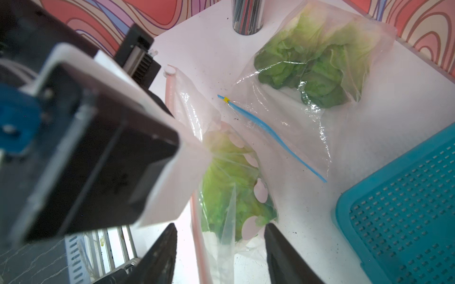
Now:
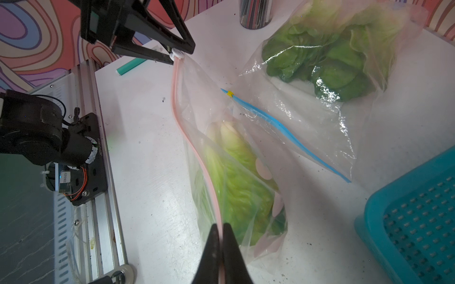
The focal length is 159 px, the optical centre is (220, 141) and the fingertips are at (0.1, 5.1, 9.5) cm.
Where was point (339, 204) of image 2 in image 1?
[320, 198]
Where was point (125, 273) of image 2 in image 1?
[135, 264]
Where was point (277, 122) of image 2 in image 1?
[268, 128]
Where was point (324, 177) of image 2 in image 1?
[307, 176]
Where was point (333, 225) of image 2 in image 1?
[314, 216]
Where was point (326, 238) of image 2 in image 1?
[308, 227]
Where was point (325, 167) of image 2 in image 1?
[307, 168]
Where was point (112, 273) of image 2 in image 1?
[124, 266]
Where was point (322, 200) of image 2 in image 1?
[305, 195]
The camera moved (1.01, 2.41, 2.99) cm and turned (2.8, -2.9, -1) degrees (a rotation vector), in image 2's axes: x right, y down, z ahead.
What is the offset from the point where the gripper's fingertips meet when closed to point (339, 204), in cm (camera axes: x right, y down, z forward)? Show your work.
Match in image 1: (320, 198)
Lens distortion: small
With the camera's turn undone = (320, 198) rotated by (-2.8, 2.9, 1) degrees = (333, 211)
Disparity in y = 211 - 204 = 7 px, too small to triangulate
Depth ≈ 24.6 cm
Right of the camera ≈ 18.6 cm
Down from the camera ≈ 9.1 cm
From the fingertips = (right, down, depth) - fingertips = (18.6, 9.1, 24.6) - (0.1, 5.1, 9.5) = (18.5, 4.0, 15.1) cm
Would the fingertips close on that exact spot? no
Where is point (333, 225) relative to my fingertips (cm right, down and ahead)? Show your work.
Match in image 1: (314, 216)
Lens distortion: small
With the camera's turn undone = (314, 216) rotated by (-2.8, 2.9, 1) degrees = (326, 230)
Disparity in x = 326 - 333 = -7 px, too small to triangulate
Depth ≈ 23.7 cm
Right of the camera ≈ 17.0 cm
Down from the camera ≈ 11.8 cm
From the fingertips = (right, down, depth) - fingertips = (17.0, 11.8, 23.7) - (0.1, 5.1, 9.5) = (16.9, 6.7, 14.2) cm
Would the fingertips close on that exact spot? no
